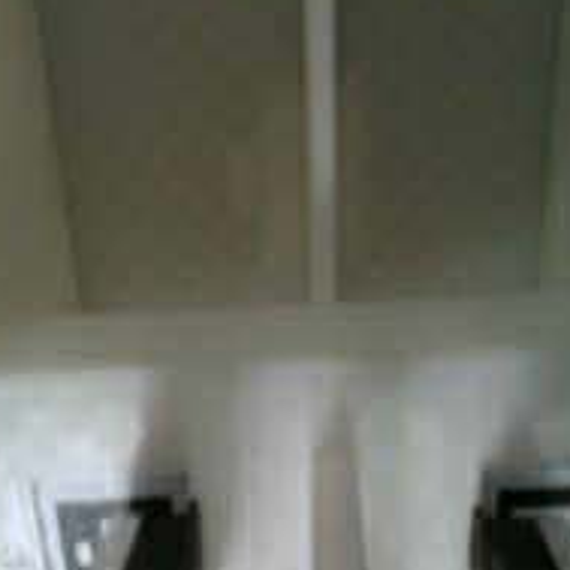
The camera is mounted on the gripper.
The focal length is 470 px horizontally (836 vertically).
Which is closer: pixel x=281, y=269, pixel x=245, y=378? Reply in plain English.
Pixel x=245, y=378, I think.
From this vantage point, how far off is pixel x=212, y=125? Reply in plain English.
121 mm from the camera.
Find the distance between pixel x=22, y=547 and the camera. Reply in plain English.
The camera is 80 mm from pixel x=22, y=547.
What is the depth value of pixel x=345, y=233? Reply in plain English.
It's roughly 128 mm from the lens.
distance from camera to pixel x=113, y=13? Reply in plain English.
It's 115 mm away.
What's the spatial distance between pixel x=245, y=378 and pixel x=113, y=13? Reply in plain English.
Straight line: 71 mm.
